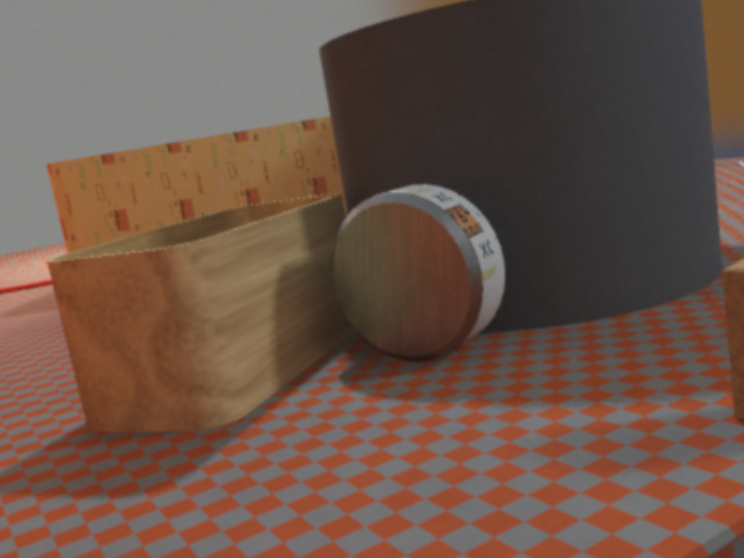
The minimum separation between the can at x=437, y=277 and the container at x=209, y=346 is 19 mm.
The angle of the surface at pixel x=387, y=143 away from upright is 0 degrees.
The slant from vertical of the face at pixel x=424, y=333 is 0 degrees.
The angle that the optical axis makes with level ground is 11 degrees.
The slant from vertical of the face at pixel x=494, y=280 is 8 degrees.
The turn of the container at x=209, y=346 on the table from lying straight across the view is 69 degrees.
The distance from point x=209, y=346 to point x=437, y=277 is 108 mm.
